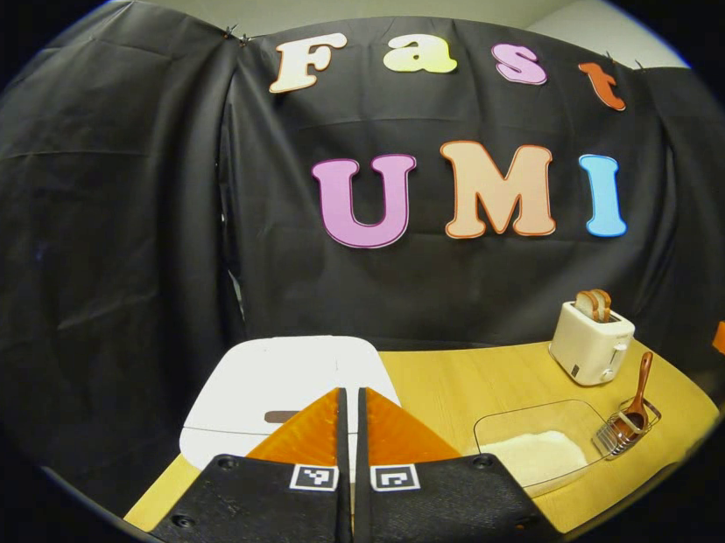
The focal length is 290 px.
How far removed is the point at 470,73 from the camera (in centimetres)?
56.3

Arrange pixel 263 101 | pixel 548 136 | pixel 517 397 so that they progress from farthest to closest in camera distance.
pixel 263 101, pixel 548 136, pixel 517 397

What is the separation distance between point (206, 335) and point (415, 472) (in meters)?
0.764

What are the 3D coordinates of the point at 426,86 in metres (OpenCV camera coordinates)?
(0.180, -0.575, 0.591)

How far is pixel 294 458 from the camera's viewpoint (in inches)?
3.00

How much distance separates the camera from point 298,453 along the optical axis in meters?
0.080

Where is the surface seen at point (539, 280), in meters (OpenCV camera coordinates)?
(0.495, 0.028, 0.669)

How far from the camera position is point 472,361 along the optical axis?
597 mm

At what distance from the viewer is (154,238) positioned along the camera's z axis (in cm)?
51.5

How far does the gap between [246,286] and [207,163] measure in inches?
16.81

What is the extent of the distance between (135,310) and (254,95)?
0.808 meters

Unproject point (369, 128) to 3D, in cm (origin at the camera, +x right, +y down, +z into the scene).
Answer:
(2.0, -43.8, 66.6)

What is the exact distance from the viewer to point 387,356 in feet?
2.129

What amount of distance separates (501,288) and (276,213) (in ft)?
2.204

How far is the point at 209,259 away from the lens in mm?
681

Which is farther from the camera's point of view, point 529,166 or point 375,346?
point 375,346

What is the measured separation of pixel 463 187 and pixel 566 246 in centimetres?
35.5

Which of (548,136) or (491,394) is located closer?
(491,394)

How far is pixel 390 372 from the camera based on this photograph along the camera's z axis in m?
0.581

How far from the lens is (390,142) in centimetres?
65.9

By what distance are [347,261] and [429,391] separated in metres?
0.441

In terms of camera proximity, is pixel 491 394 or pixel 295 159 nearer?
pixel 491 394

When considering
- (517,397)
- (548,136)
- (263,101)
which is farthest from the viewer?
(263,101)
